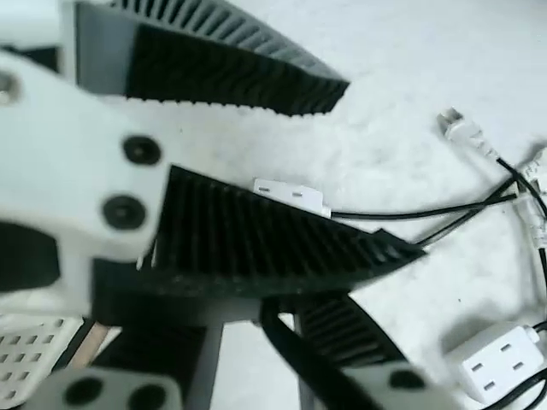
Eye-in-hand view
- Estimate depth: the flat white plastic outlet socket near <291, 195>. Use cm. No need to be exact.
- Depth: 27cm.
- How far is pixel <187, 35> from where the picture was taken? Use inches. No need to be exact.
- Looks like 3in.
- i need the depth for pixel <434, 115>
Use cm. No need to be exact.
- Approximately 30cm.
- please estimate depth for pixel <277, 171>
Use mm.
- I'd say 277mm.
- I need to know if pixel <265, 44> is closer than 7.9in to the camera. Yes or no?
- yes
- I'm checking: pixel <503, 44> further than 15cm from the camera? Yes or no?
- yes
